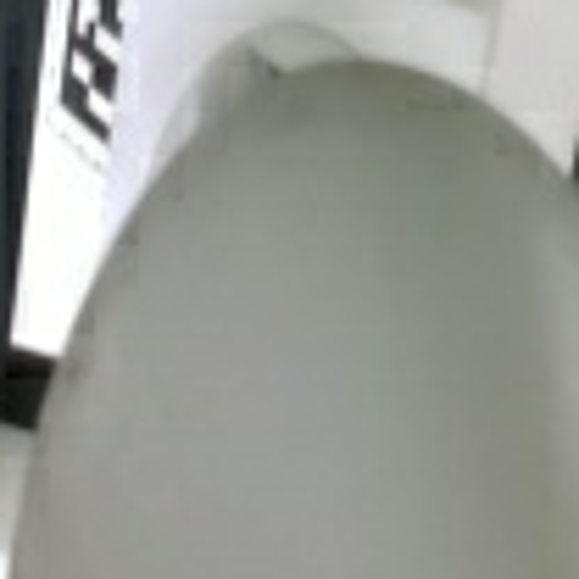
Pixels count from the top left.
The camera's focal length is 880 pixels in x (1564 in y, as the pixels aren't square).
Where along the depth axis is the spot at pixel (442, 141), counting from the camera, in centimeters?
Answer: 6.8
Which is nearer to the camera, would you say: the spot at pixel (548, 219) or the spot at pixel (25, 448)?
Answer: spot at pixel (548, 219)
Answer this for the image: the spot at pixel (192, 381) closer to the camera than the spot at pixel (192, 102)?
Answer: Yes
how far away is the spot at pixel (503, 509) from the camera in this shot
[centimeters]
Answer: 5.9
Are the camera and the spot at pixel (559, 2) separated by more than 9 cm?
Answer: Yes
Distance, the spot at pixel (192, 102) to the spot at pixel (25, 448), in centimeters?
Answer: 9.9
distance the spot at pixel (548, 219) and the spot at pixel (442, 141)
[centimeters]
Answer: 0.9
